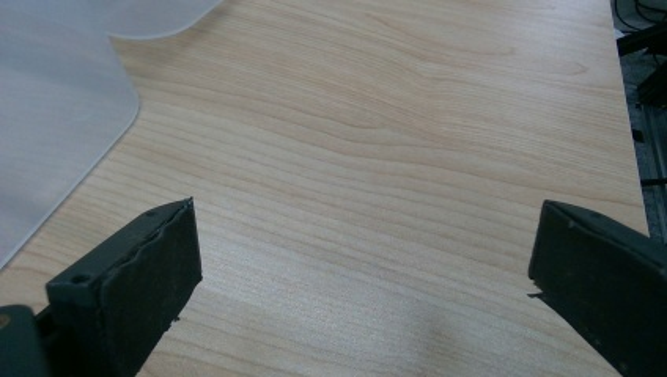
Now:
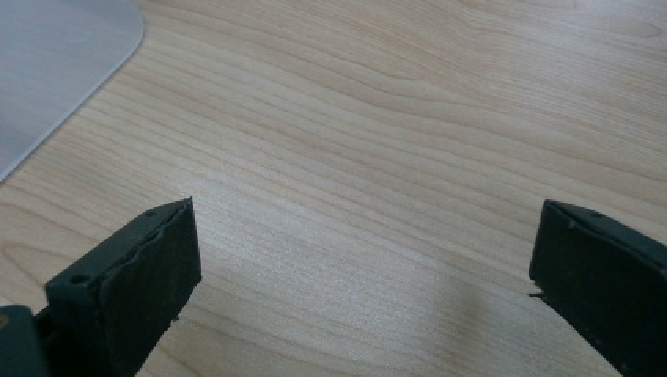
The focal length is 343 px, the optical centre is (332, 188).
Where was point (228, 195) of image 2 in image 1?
[220, 244]
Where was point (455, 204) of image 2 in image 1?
[418, 235]
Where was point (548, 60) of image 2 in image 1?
[491, 101]
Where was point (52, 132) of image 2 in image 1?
[63, 201]
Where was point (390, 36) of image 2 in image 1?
[354, 92]
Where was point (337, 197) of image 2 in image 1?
[314, 237]
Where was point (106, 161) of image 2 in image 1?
[111, 222]
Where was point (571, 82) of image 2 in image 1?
[513, 118]
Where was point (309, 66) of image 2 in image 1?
[284, 124]
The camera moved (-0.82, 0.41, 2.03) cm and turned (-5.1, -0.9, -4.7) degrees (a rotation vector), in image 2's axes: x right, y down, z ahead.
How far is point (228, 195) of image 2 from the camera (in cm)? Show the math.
Match in image 1: (220, 244)
Lens distortion: small
With the camera's turn undone = (220, 244) rotated by (5.1, 0.9, 4.7) degrees = (224, 204)
Shift in y = 204 − 195 = 9 px, too small to triangulate
Depth by eye ≈ 12.3 cm
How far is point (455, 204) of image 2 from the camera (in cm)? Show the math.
Match in image 1: (418, 235)
Lens distortion: small
With the camera's turn undone = (418, 235) rotated by (5.1, 0.9, 4.7) degrees = (420, 211)
Shift in x = 420 − 455 = -35 px
Pixels from centre = 420 − 332 = 88 px
Depth = (focal length × move right − pixels from centre × move ahead) / shift = (343 × (-0.82) − 88 × 2.03) / (-35) = (-281.26 − 178.64) / (-35) = -459.9 / (-35) = 13.1 cm
